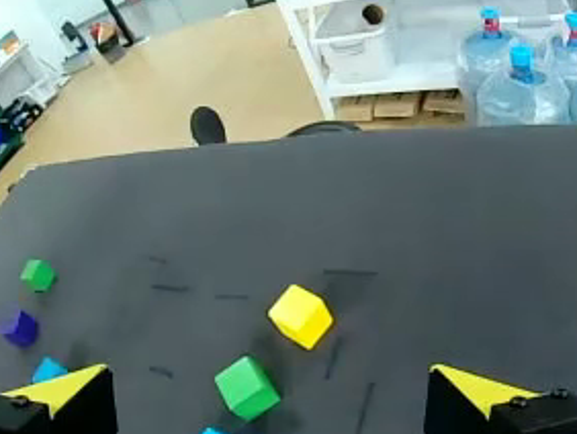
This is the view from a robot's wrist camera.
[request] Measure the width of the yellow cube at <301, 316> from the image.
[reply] 0.042 m
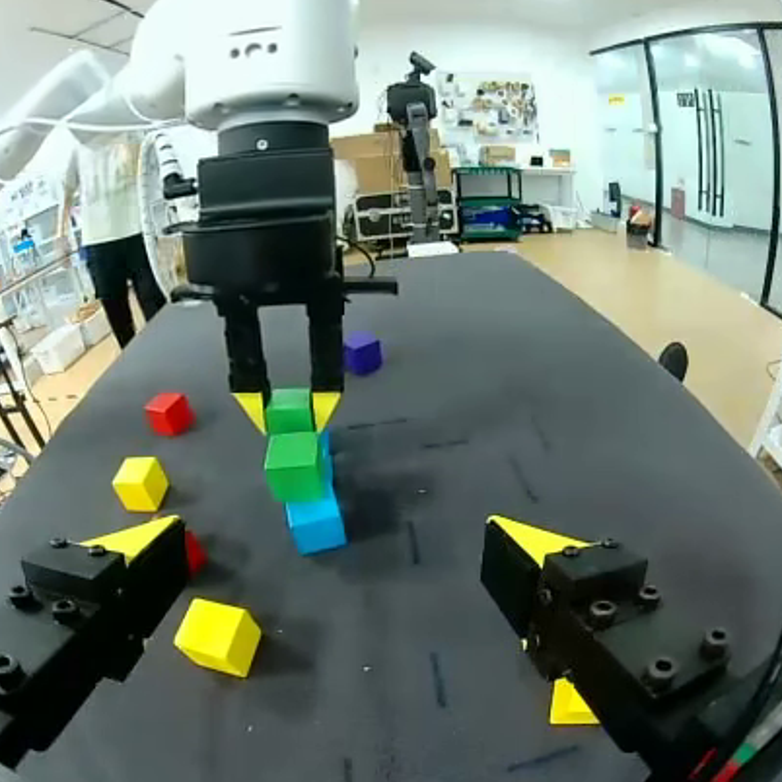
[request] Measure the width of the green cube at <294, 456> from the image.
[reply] 0.032 m
